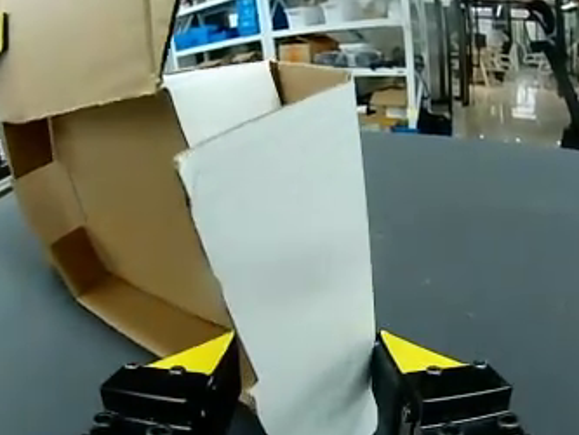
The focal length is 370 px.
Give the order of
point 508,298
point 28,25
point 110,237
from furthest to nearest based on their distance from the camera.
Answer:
point 110,237, point 508,298, point 28,25

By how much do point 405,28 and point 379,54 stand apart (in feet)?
1.082

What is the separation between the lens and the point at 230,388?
0.100m

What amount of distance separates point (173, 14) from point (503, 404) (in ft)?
0.395

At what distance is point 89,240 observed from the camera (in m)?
0.252

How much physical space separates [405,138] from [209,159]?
0.493 meters

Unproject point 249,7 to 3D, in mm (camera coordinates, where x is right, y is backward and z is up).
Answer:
(-358, -2717, 1758)

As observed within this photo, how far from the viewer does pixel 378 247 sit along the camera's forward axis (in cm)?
25.3

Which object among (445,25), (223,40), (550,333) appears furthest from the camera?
(223,40)

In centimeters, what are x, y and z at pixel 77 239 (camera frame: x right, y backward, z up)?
(-16.2, -24.5, -1.7)

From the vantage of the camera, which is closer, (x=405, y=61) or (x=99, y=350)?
(x=99, y=350)

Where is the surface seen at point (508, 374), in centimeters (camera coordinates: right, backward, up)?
(10.0, -13.5, -7.4)

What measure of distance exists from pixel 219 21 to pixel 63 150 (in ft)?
11.455

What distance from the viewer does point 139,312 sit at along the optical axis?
221mm

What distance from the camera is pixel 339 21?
2402mm

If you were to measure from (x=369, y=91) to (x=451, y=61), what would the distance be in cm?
70.7

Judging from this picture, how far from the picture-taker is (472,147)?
0.440 metres

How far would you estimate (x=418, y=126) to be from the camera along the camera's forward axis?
8.084 feet

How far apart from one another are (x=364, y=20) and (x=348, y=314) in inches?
109.34

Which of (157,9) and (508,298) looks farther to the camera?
(508,298)

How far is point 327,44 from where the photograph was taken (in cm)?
263.5

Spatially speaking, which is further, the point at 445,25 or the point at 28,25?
the point at 445,25

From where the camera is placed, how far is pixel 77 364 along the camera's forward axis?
178mm
